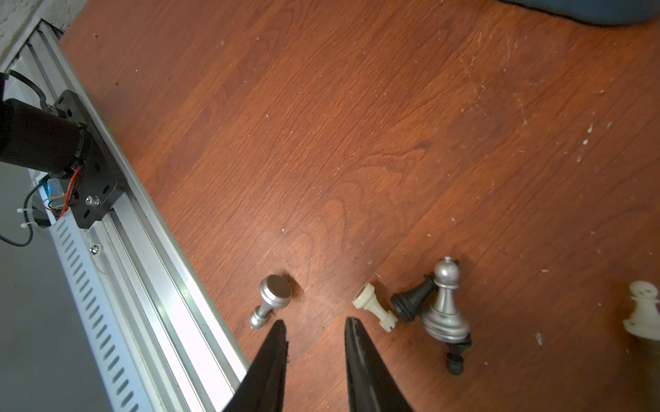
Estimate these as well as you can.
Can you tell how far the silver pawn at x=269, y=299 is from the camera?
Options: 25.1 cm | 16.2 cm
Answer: 16.2 cm
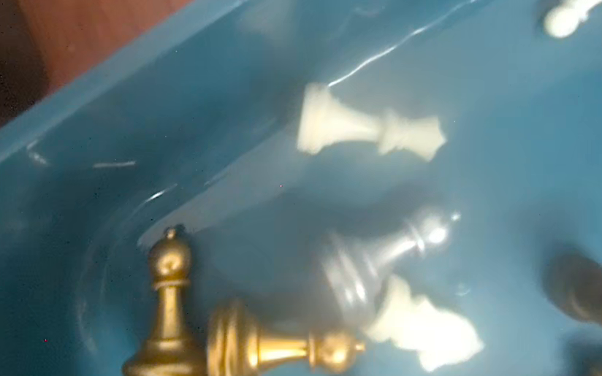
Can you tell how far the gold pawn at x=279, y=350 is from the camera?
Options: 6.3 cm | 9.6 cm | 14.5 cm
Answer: 14.5 cm
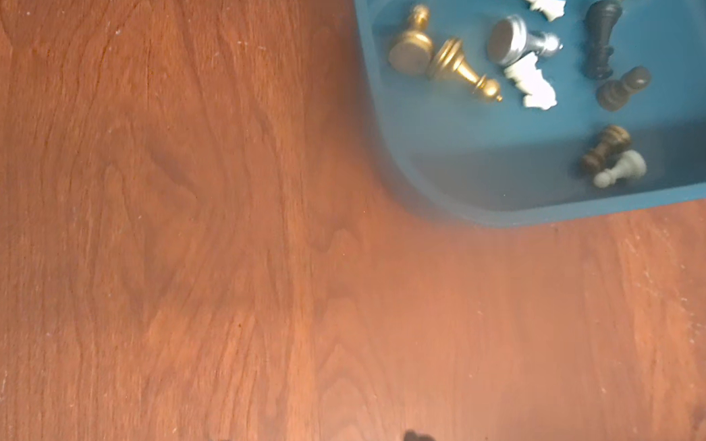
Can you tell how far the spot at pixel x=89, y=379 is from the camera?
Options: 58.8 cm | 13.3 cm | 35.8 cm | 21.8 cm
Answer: 21.8 cm
